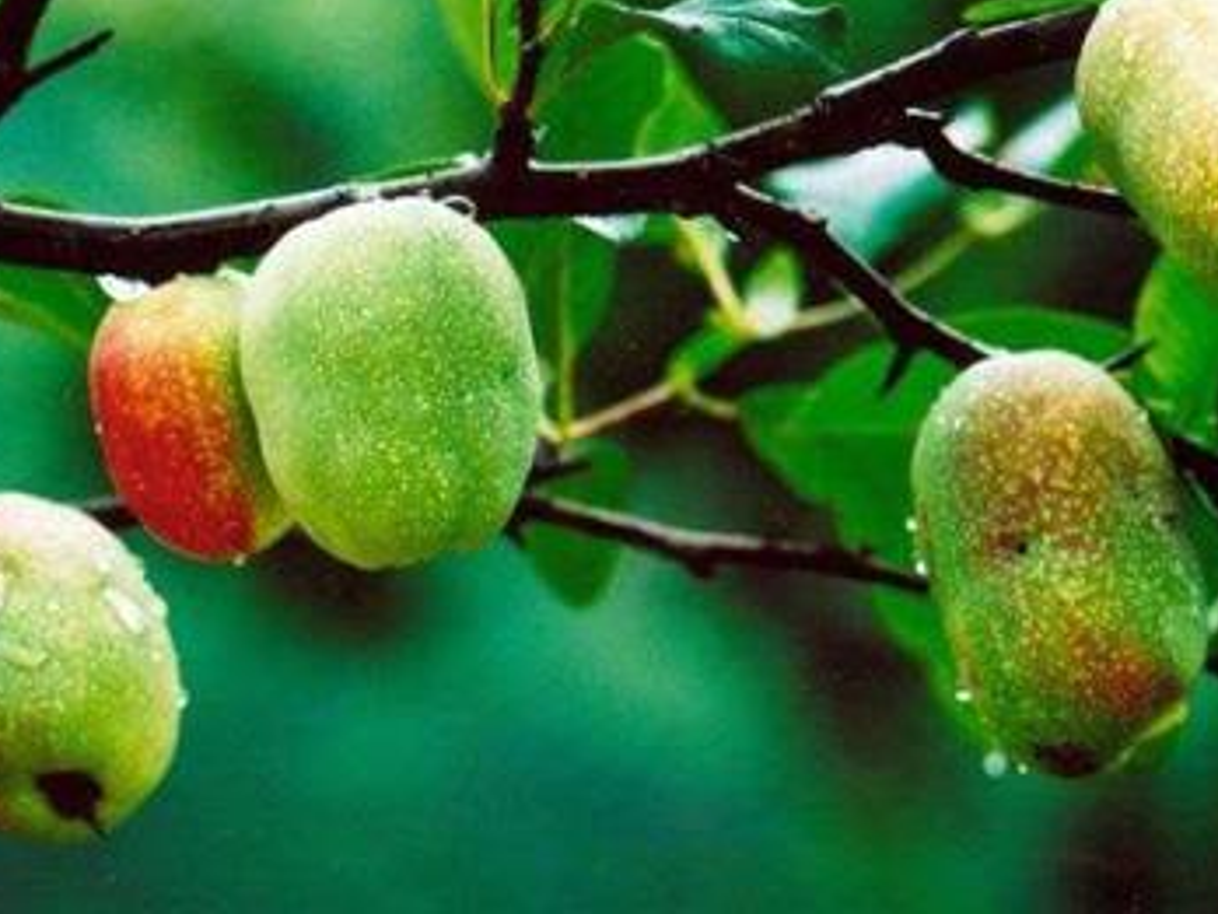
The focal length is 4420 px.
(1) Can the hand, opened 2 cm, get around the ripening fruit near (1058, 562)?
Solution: No.
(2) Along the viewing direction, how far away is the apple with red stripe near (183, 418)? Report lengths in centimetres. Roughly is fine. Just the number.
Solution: 67
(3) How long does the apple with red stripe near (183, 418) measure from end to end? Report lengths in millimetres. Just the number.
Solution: 42
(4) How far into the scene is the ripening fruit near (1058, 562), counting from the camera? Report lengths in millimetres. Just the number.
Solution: 656
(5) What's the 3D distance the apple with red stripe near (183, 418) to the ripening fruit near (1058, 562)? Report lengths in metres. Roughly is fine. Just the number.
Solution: 0.13
